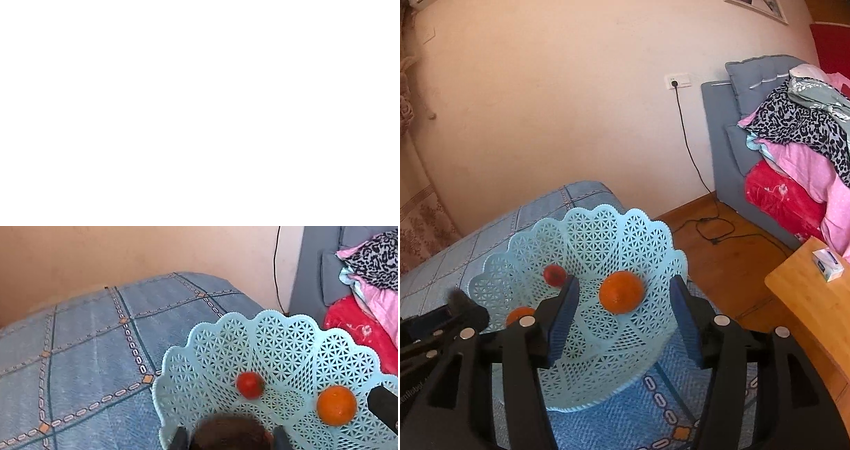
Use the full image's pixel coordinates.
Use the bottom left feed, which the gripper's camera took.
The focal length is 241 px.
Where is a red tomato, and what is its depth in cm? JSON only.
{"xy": [249, 384], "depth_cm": 22.2}
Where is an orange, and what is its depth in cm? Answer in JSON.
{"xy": [336, 405], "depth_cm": 19.5}
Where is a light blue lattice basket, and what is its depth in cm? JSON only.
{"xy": [311, 343], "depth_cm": 25.0}
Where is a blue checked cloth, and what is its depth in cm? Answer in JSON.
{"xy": [57, 387], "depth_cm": 22.3}
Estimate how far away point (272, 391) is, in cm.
24.1
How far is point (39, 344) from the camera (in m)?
0.275
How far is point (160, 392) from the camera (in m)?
0.162
